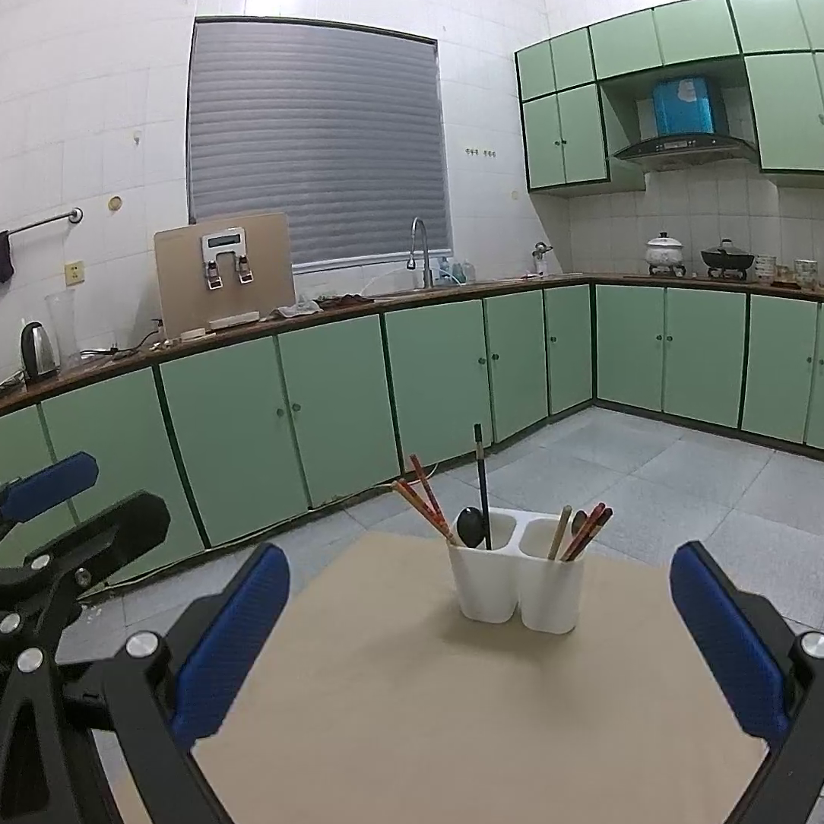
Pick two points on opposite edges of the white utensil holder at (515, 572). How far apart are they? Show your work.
Real size ≈ 14.2 cm
Edge pixels: (450, 559), (581, 578)
Size in the image = √((581 - 450)² + (578 - 559)²) = 132 px
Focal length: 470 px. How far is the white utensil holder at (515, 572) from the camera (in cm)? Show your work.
Distance = focal length × real size / size in the image = 470 × 14.2 / 132 = 50.6 cm
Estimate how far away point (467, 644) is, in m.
0.489
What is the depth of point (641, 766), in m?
0.312
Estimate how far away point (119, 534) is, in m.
0.108
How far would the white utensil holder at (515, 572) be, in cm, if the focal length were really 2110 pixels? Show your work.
Distance = focal length × real size / size in the image = 2110 × 14.2 / 132 = 227.0 cm
